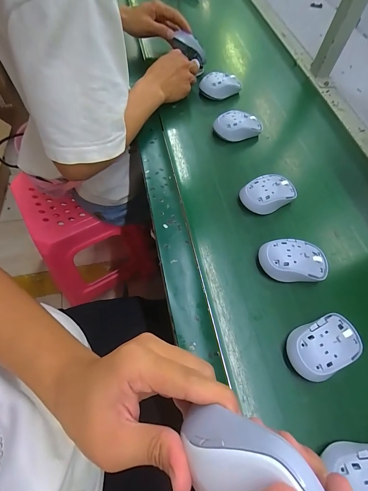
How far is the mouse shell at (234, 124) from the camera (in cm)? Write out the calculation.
Edge pixels: (212, 126), (262, 126)
Real size ≈ 9.9 cm
Size in pixels = 262 - 212 = 50 px
Focal length ≈ 260 px
Distance = focal length * real size / size in pixels = 260 * 9.9 / 50 = 51.5 cm
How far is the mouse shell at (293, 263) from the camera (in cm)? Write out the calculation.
Edge pixels: (258, 261), (327, 261)
Real size ≈ 10.3 cm
Size in pixels = 327 - 258 = 69 px
Distance = focal length * real size / size in pixels = 260 * 10.3 / 69 = 38.8 cm
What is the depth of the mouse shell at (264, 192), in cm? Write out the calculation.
Edge pixels: (245, 207), (289, 180)
Real size ≈ 8.8 cm
Size in pixels = sqrt((289 - 245)^2 + (207 - 180)^2) = 52 px
Distance = focal length * real size / size in pixels = 260 * 8.8 / 52 = 44.0 cm
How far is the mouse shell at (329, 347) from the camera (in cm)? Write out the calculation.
Edge pixels: (292, 367), (353, 326)
Real size ≈ 9.3 cm
Size in pixels = sqrt((353 - 292)^2 + (367 - 326)^2) = 73 px
Distance = focal length * real size / size in pixels = 260 * 9.3 / 73 = 33.1 cm
